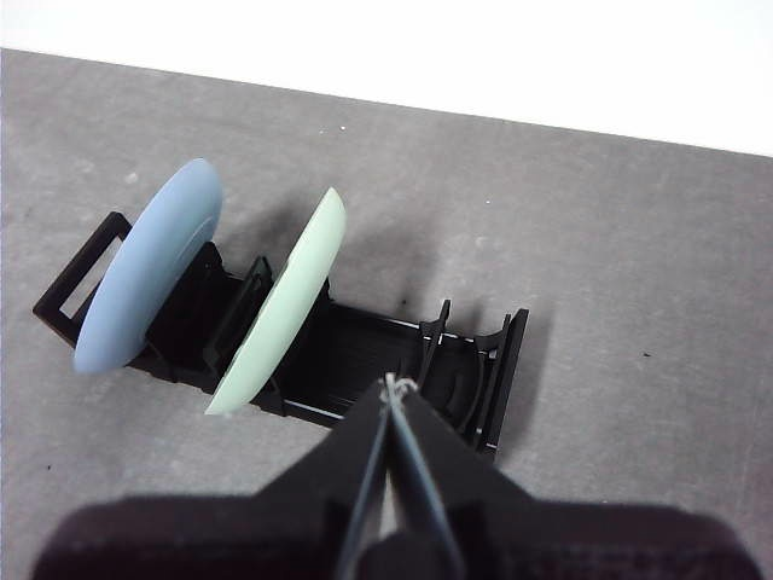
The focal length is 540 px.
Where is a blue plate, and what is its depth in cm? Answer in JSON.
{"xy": [178, 220], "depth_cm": 38.6}
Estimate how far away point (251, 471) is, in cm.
44.8
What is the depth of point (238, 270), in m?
0.56
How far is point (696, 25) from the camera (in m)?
0.51
